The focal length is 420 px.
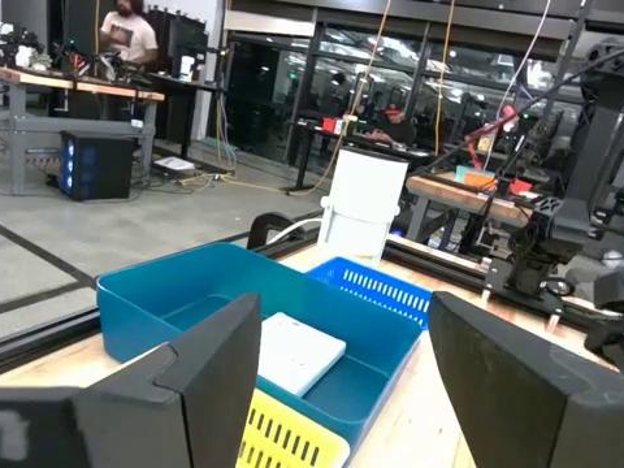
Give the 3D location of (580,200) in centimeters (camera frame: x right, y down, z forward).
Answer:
(41.0, -5.1, 64.0)

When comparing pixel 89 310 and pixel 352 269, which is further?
pixel 352 269

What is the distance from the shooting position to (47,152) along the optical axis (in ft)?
9.774

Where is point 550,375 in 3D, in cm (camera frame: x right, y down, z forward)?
(3.6, 2.2, 6.4)

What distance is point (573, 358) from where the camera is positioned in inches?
2.75

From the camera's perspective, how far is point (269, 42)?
4.402 m

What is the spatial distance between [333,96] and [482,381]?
14.545 ft

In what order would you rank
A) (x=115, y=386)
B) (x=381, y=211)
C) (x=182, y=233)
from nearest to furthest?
(x=115, y=386), (x=381, y=211), (x=182, y=233)

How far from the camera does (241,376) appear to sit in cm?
8.5

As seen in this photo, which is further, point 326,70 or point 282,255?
point 326,70

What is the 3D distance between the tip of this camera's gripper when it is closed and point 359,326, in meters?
0.348

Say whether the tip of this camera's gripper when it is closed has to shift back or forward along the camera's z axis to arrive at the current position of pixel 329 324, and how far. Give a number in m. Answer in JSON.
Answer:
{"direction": "forward", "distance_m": 0.351}

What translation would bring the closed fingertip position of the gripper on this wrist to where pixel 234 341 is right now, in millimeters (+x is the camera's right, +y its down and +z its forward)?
(-25, 0, -29)

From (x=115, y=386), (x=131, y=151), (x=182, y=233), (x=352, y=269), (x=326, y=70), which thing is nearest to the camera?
(x=115, y=386)

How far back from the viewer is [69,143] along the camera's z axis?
288.1cm

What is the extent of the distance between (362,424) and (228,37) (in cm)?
491.7

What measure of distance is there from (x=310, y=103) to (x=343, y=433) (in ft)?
14.316

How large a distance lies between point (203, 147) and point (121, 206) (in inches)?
74.15

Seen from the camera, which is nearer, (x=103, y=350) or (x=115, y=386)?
(x=115, y=386)

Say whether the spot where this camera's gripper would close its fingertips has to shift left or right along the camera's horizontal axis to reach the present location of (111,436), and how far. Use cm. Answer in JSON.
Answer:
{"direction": "left", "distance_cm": 2.9}

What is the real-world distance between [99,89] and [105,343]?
2.921 meters

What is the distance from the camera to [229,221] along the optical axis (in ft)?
10.852

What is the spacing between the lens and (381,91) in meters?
4.125

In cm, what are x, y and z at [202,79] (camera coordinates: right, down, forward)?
(-92.9, -130.2, 355.9)

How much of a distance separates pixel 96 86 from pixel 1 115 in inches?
30.24

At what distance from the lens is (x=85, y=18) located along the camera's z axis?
9.693 feet

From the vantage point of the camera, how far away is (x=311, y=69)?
430.0 centimetres
